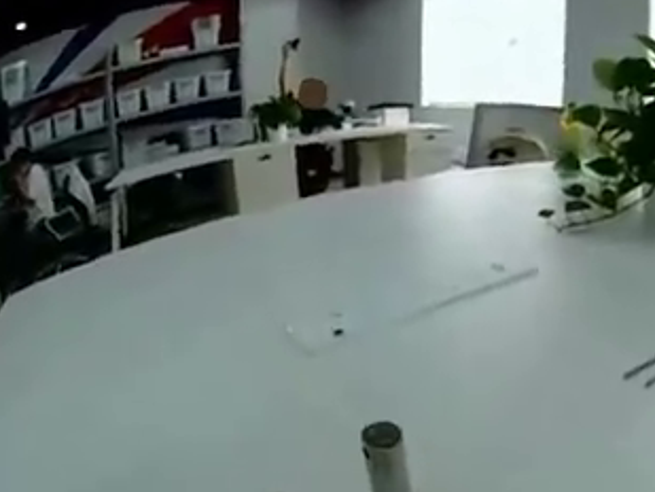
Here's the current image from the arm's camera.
Q1. Estimate the camera's range to the point at <410, 149>.
A1. The point at <410, 149> sits about 10.2 feet away.

Q2. Going by depth from the camera, is the point at <533, 427> the nearer one relative to the point at <255, 47>? (yes/no)
A2. Yes

Q3. Check whether the distance from the camera to the point at <399, 47> is below 7 feet. (yes/no)
A3. No

Q4. Tell me the distance from the camera to the point at <304, 149>.
A4. Maybe 12.4 feet.

Q5. Which would the camera see as farther away: the point at <446, 484> or the point at <545, 257>?
A5. The point at <545, 257> is farther.

Q6. Between the point at <533, 427> and the point at <410, 149>, how far is it?
A6. About 9.9 feet, straight-line.

